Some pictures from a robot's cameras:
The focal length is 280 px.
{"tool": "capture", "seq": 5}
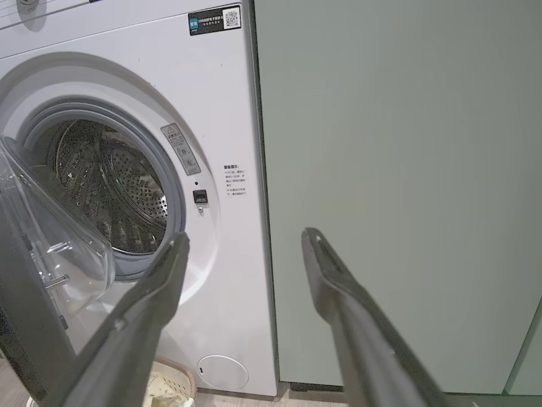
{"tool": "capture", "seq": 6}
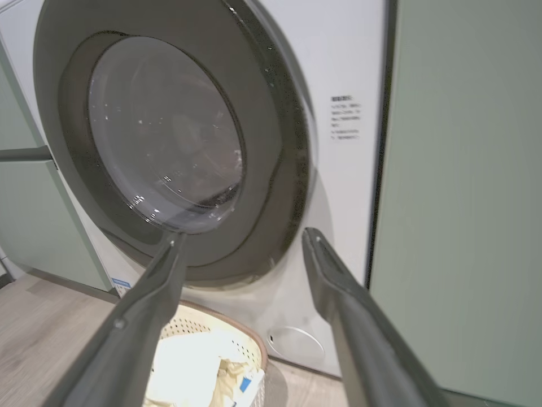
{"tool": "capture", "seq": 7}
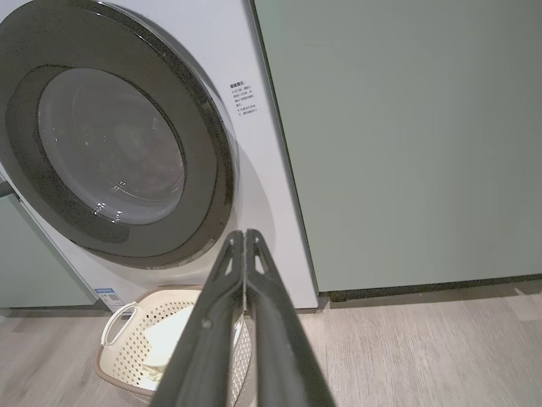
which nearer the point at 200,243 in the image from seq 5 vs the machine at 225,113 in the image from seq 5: machine at 225,113 in the image from seq 5
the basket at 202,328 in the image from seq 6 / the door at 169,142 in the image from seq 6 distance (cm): 37.4
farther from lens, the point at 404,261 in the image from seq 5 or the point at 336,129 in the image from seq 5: point at 404,261 in the image from seq 5
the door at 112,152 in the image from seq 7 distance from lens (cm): 49.2
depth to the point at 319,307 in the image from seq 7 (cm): 66.0
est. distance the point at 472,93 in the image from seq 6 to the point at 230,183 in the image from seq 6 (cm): 29.6
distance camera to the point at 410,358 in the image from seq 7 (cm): 53.5
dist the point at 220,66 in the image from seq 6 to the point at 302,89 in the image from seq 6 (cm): 9.3
